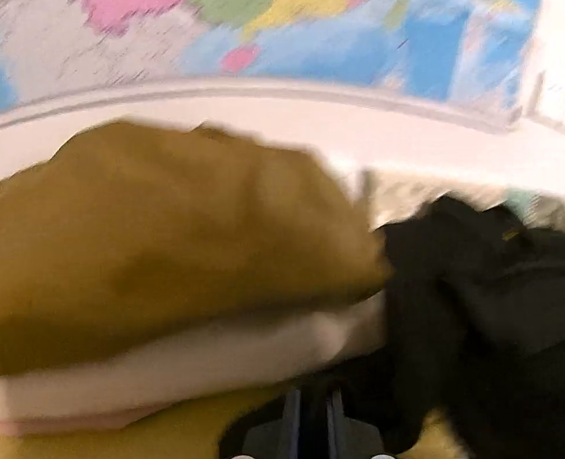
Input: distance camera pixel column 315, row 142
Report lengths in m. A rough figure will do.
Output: 0.43 metres, roughly.
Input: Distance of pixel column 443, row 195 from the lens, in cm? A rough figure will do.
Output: Roughly 47 centimetres from the viewpoint.
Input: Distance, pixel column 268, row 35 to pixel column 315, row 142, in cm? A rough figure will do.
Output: Around 15 centimetres, point to point.
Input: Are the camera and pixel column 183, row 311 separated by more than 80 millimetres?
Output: Yes
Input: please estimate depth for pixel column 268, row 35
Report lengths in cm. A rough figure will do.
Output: Maybe 35 centimetres.
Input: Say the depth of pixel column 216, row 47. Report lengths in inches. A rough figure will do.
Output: About 14 inches.
